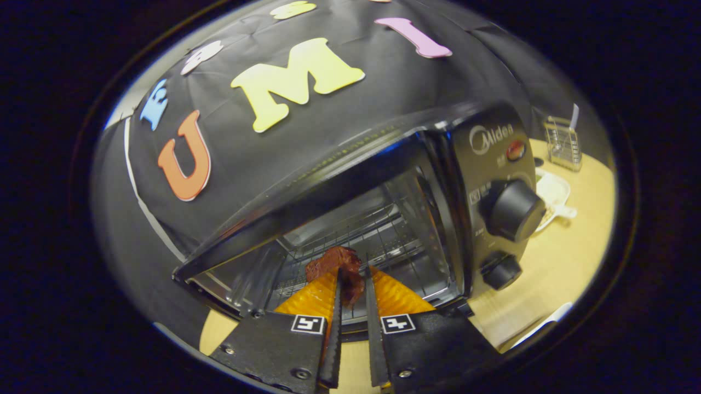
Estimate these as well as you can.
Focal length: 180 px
Report the depth value at pixel (453, 151). I need it in inches. Reply in plain English.
=> 2.3 inches or so.
Estimate the real-world distance between pixel (291, 171) and pixel (357, 281). I need it in inches. Reply in plain English.
=> The distance is about 15.6 inches.
How far off is pixel (453, 151) from pixel (284, 296), in inches? Reply in plain English.
=> 10.6 inches or so.
